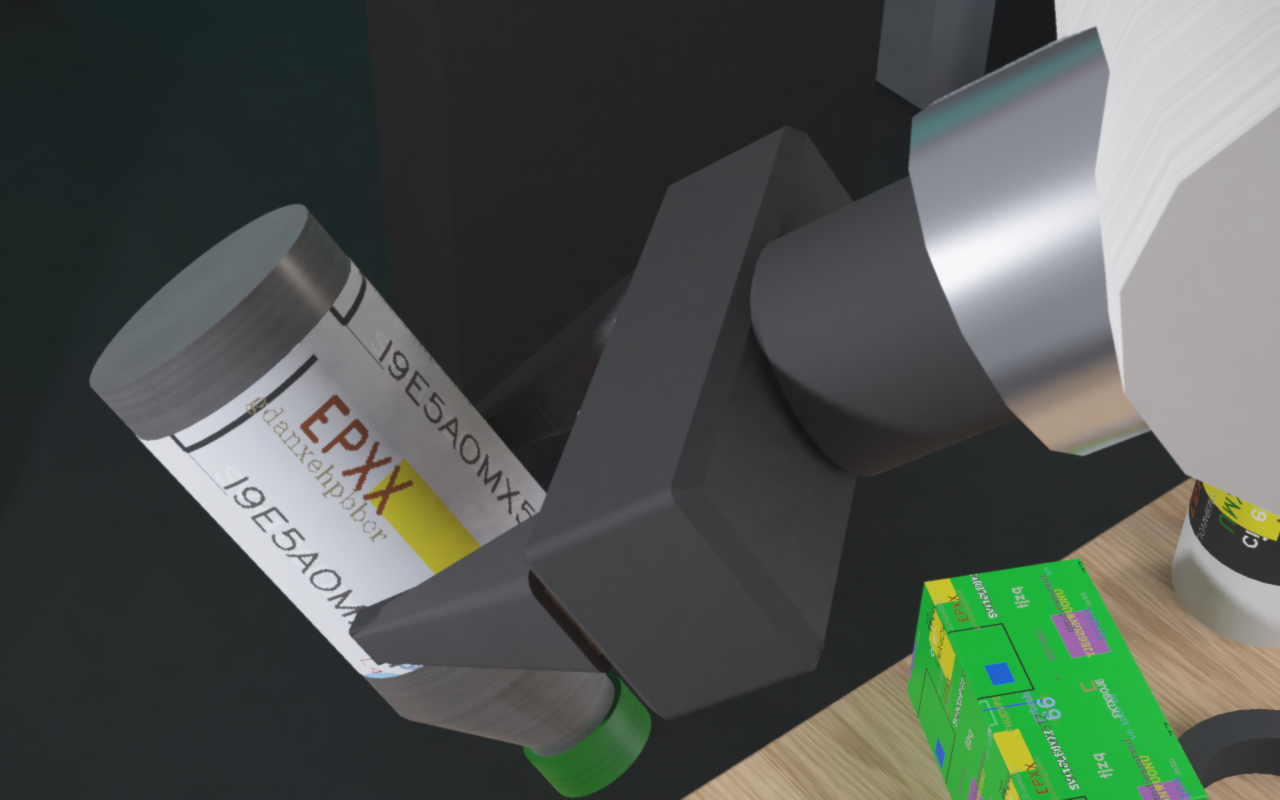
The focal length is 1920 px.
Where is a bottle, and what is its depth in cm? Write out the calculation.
Location: (349, 473)
Endpoints: (304, 612), (495, 434)
Apparent span = √((495 − 304)² + (612 − 434)²) = 261 px
Real span ≈ 5.9 cm
Depth = focal length × real span ÷ apparent span = 1920 × 5.9 ÷ 261 = 43.4 cm
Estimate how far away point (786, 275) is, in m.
0.375
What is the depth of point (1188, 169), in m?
0.289
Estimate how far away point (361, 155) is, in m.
2.738
